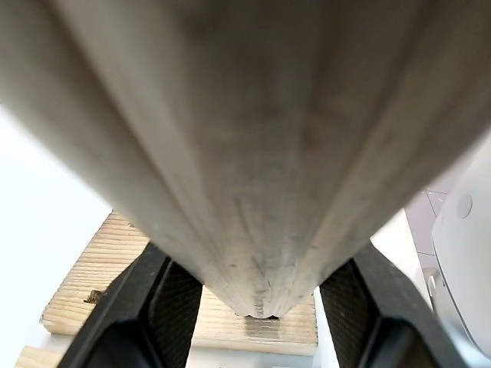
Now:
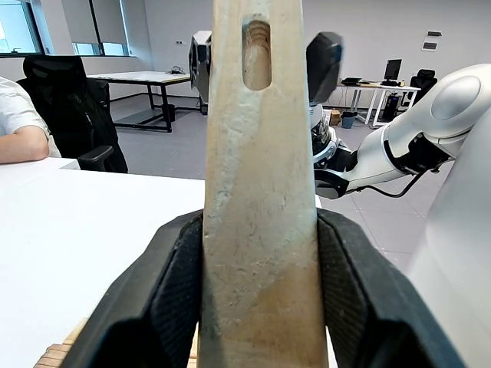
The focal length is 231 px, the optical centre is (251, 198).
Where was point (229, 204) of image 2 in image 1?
moved
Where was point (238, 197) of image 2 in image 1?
moved
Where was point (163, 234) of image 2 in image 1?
on the gripper
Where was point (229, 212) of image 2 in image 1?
moved
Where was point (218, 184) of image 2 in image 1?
moved
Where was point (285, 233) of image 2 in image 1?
moved
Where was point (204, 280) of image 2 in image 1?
moved
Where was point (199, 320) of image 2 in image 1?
on the gripper
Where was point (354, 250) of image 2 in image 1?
on the gripper
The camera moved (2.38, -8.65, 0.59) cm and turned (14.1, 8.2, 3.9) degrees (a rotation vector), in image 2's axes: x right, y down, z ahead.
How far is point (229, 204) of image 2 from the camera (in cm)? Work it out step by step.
Match in image 1: it moved, so can't triangulate
Depth ≈ 7.7 cm
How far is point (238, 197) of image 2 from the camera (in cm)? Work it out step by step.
Match in image 1: it moved, so can't triangulate
Depth ≈ 7.8 cm
